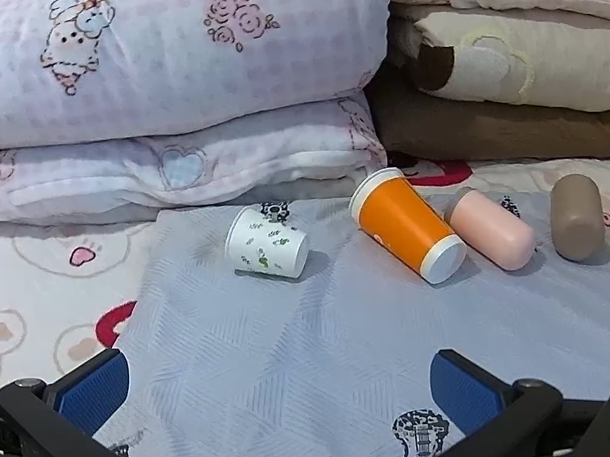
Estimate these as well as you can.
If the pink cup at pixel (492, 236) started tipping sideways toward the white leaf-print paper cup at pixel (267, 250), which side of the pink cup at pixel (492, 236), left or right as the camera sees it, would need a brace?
Left
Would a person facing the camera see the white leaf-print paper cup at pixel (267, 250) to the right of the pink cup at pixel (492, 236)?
Yes
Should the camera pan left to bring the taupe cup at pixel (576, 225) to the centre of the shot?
No
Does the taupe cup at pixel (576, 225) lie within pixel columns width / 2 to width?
Yes
